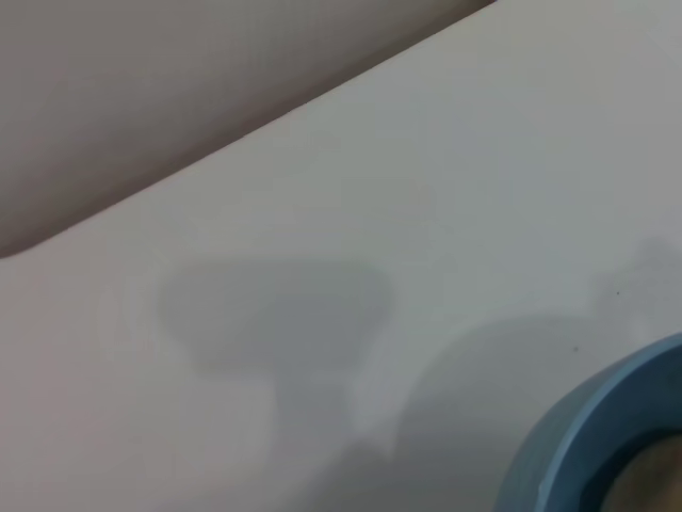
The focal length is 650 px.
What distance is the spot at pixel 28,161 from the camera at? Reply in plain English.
Approximately 12.2 inches.
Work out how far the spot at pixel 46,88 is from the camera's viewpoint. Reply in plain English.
Its depth is about 11.2 inches.
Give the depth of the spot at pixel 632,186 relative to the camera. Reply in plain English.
Roughly 12.7 inches from the viewpoint.
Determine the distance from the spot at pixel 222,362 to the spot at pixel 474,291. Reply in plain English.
4.6 inches
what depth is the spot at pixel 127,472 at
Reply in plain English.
10.2 inches from the camera.
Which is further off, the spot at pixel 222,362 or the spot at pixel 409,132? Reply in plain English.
I'd go with the spot at pixel 409,132.
